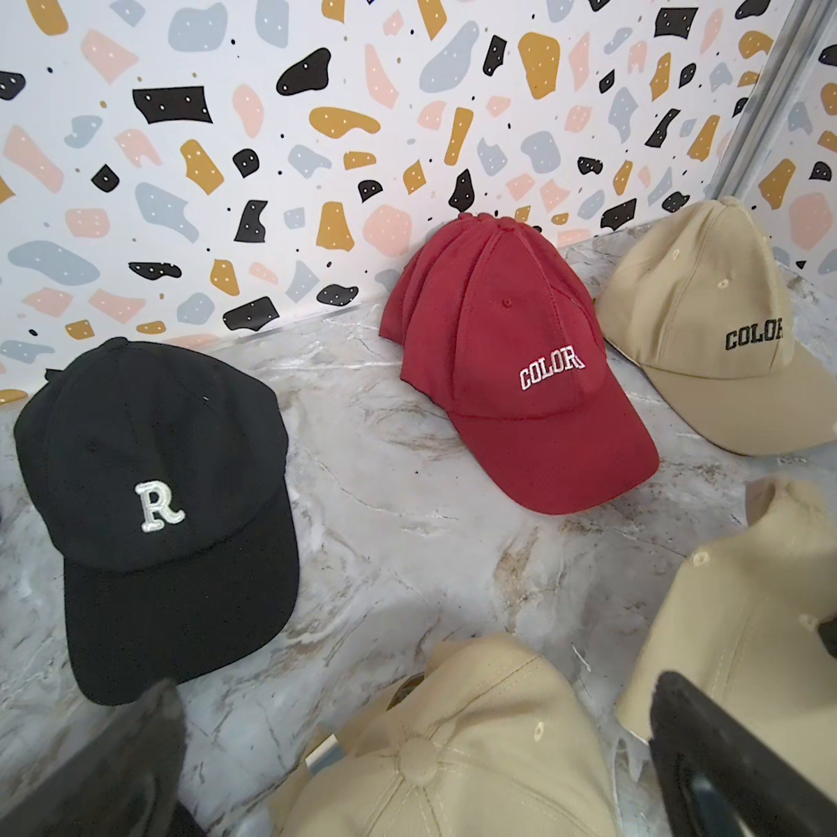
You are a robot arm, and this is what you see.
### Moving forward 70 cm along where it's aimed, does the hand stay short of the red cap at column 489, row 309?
no

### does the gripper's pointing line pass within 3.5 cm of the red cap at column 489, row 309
no

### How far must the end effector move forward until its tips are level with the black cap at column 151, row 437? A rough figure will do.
22 cm

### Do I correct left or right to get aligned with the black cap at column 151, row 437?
left

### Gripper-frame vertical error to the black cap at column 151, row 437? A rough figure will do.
6 cm down

